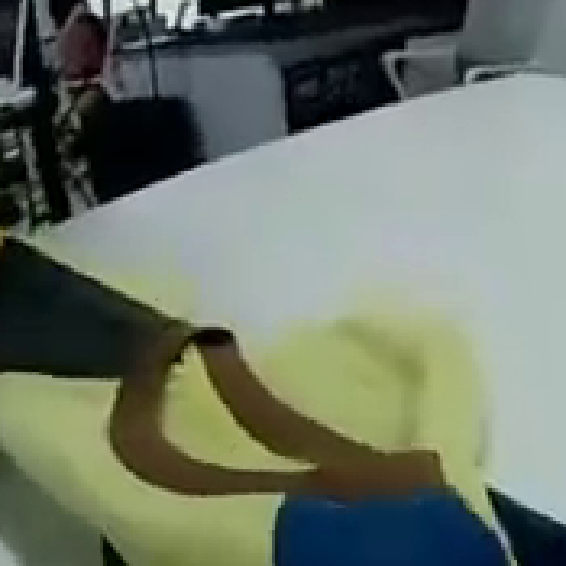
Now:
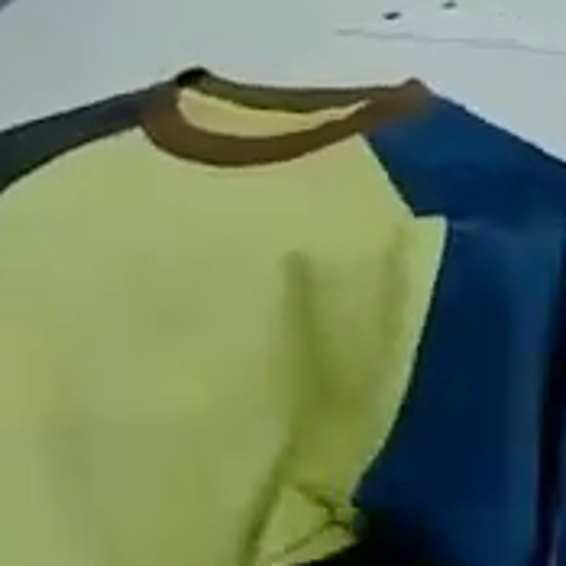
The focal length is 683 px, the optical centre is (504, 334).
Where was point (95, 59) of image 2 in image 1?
[390, 194]
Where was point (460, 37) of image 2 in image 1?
out of view
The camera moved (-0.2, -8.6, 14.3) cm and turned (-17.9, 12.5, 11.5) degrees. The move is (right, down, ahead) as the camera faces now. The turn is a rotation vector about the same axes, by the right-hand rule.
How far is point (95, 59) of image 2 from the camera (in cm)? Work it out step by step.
Same point in image 1: (390, 194)
Lens distortion: too large to triangulate
Depth by eye ≈ 35.3 cm
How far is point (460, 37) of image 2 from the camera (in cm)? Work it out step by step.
Same point in image 1: out of view, so can't triangulate
Depth by eye ≈ 33.3 cm
